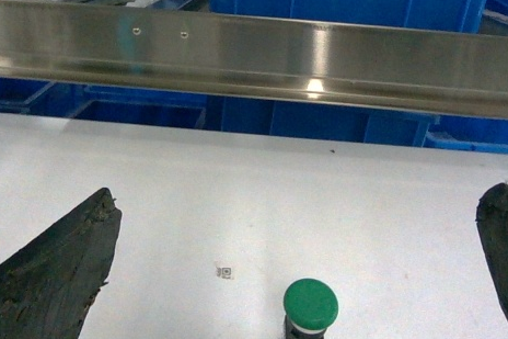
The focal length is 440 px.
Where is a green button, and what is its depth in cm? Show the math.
Pixel: (310, 301)
Endpoints: (284, 304), (337, 304)
Apparent size = 337 - 284 = 53 px
Actual size ≈ 3.7 cm
Distance = focal length × actual size / apparent size = 440 × 3.7 / 53 = 30.7 cm
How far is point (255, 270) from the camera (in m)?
0.413
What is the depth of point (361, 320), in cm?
37.6
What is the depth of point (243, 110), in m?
0.881
